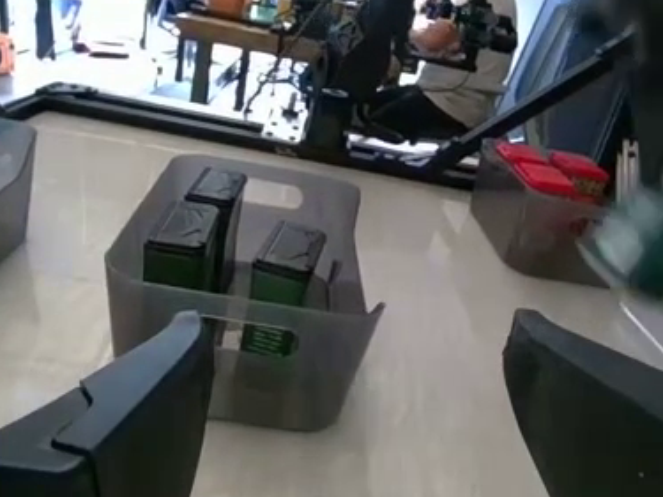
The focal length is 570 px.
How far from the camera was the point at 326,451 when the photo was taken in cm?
35.1

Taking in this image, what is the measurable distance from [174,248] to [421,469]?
203mm

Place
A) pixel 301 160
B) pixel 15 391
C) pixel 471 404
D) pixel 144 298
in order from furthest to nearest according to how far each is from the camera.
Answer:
pixel 301 160 > pixel 471 404 > pixel 15 391 > pixel 144 298

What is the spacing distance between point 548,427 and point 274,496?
0.253 m

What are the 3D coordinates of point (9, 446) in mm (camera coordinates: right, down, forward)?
(-34, 21, 58)

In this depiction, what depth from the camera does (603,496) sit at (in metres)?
0.078

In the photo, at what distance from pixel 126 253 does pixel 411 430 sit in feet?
0.719

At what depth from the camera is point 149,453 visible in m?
0.072

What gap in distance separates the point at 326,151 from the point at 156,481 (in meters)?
0.836

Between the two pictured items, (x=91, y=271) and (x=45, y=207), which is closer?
(x=91, y=271)

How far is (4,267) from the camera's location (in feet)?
1.464

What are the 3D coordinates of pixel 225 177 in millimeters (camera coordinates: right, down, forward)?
(-81, -54, 433)

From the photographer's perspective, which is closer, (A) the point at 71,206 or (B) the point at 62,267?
(B) the point at 62,267

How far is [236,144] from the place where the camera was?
893mm

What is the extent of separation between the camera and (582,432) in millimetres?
82

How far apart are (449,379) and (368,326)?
0.561ft

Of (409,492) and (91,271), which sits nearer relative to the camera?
(409,492)

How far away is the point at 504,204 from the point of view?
2.331ft

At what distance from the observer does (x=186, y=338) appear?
3.56 inches

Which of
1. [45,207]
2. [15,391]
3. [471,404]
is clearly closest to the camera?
[15,391]

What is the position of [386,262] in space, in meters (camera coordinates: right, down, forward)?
(0.058, 0.015, 0.624)

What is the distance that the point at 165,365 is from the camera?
80 millimetres

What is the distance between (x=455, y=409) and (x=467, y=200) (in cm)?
50.4
